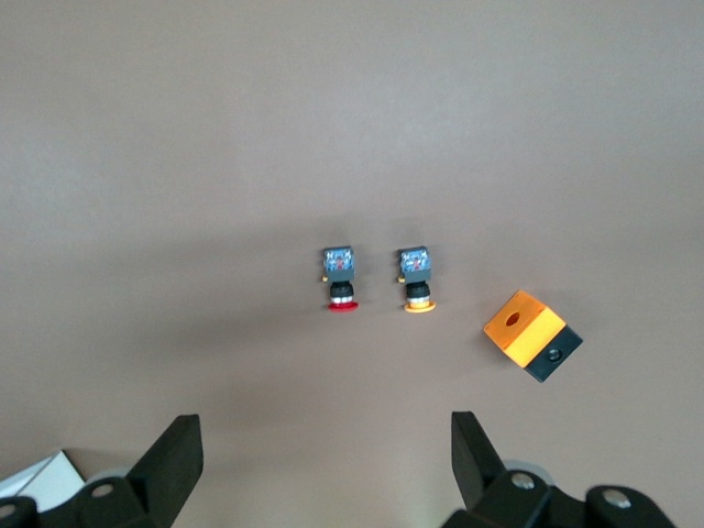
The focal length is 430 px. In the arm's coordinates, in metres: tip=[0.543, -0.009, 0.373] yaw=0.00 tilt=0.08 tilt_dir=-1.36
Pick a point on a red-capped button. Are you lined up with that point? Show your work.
Red-capped button: at (341, 284)
Where the gripper would land: (337, 259)
Offset right in the image ≈ 0.004 m
Offset up in the image ≈ -0.032 m
Image right, in the arm's axes = (cos(yaw), sin(yaw)) = (cos(0.00), sin(0.00)) = (1.000, 0.000)
Image up, in the arm's axes = (-sin(yaw), cos(yaw)) = (0.000, 1.000)
Move = offset right × image right + offset up × image up = 0.004 × (1.000, 0.000) + (-0.032) × (0.000, 1.000) = (0.004, -0.032) m
Goal = tip + move = (0.543, -0.009) + (0.004, -0.032) = (0.547, -0.041) m
Distance to move = √(0.004² + (-0.032)²) = 0.032 m
Lined up (within 0.02 m)? 0.032 ≥ 0.02, so no
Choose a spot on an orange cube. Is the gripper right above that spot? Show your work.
Orange cube: at (528, 333)
Where the gripper would land: (337, 259)
Offset right in the image ≈ 0.218 m
Offset up in the image ≈ -0.083 m
Image right, in the arm's axes = (cos(yaw), sin(yaw)) = (cos(0.00), sin(0.00)) = (1.000, 0.000)
Image up, in the arm's axes = (-sin(yaw), cos(yaw)) = (0.000, 1.000)
Move = offset right × image right + offset up × image up = 0.218 × (1.000, 0.000) + (-0.083) × (0.000, 1.000) = (0.218, -0.083) m
Goal = tip + move = (0.543, -0.009) + (0.218, -0.083) = (0.761, -0.092) m
Distance to move = √(0.218² + (-0.083)²) = 0.233 m
Lined up (within 0.02 m)? 0.233 ≥ 0.02, so no
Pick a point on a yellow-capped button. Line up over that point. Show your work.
Yellow-capped button: at (416, 281)
Where the gripper would land: (337, 259)
Offset right in the image ≈ 0.094 m
Offset up in the image ≈ -0.028 m
Image right, in the arm's axes = (cos(yaw), sin(yaw)) = (cos(0.00), sin(0.00)) = (1.000, 0.000)
Image up, in the arm's axes = (-sin(yaw), cos(yaw)) = (0.000, 1.000)
Move = offset right × image right + offset up × image up = 0.094 × (1.000, 0.000) + (-0.028) × (0.000, 1.000) = (0.094, -0.028) m
Goal = tip + move = (0.543, -0.009) + (0.094, -0.028) = (0.637, -0.037) m
Distance to move = √(0.094² + (-0.028)²) = 0.098 m
Lined up before moving (within 0.02 m)? 0.098 ≥ 0.02, so no
